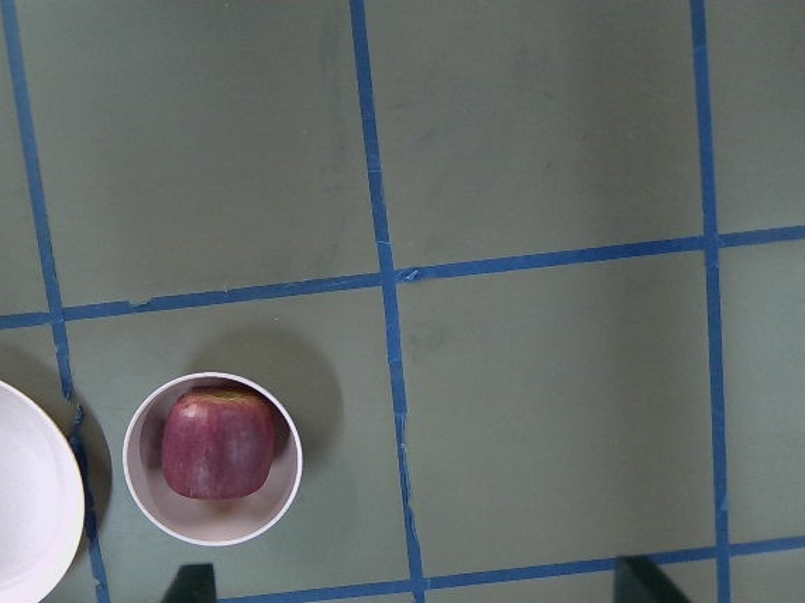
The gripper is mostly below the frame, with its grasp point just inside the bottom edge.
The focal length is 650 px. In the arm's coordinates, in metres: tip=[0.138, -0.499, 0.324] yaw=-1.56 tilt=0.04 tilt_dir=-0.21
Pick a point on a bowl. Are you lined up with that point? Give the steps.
Bowl: pixel (236, 520)
Going straight down, the gripper lands at: (378, 388)
Offset right in the picture ≈ -0.104 m
Offset up in the picture ≈ -0.088 m
Picture right, in the arm's axes = (cos(yaw), sin(yaw)) = (cos(-1.56), sin(-1.56)) = (0.011, -1.000)
Picture up, in the arm's axes = (-sin(yaw), cos(yaw)) = (1.000, 0.011)
Move = offset right × picture right + offset up × picture up = -0.104 × (0.011, -1.000) + (-0.088) × (1.000, 0.011) = (-0.089, 0.103) m
Target = tip + move = (0.138, -0.499) + (-0.089, 0.103) = (0.049, -0.396) m
Length of the move = √((-0.089)² + 0.103²) = 0.136 m
Lined up (within 0.02 m)? 0.136 ≥ 0.02, so no
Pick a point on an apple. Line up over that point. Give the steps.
Apple: pixel (220, 429)
Going straight down, the gripper lands at: (378, 388)
Offset right in the picture ≈ -0.105 m
Offset up in the picture ≈ -0.016 m
Picture right, in the arm's axes = (cos(yaw), sin(yaw)) = (cos(-1.56), sin(-1.56)) = (0.011, -1.000)
Picture up, in the arm's axes = (-sin(yaw), cos(yaw)) = (1.000, 0.011)
Move = offset right × picture right + offset up × picture up = -0.105 × (0.011, -1.000) + (-0.016) × (1.000, 0.011) = (-0.017, 0.105) m
Target = tip + move = (0.138, -0.499) + (-0.017, 0.105) = (0.121, -0.394) m
Length of the move = √((-0.017)² + 0.105²) = 0.106 m
Lined up before the move (within 0.02 m)? 0.106 ≥ 0.02, so no
